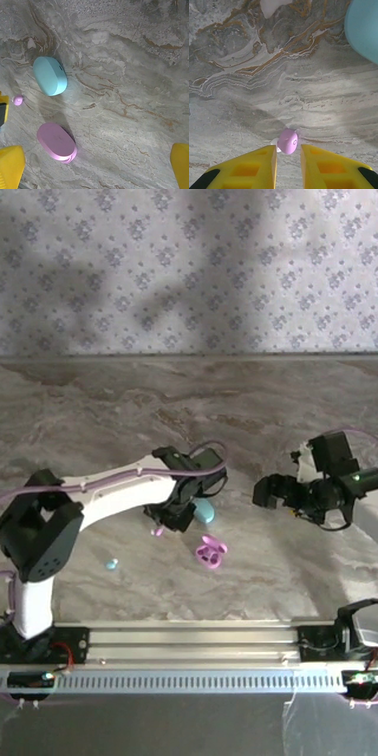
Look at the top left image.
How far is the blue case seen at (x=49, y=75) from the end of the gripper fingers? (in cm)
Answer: Roughly 15.5 cm.
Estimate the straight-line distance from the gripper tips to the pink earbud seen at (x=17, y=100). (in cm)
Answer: Roughly 24.9 cm.
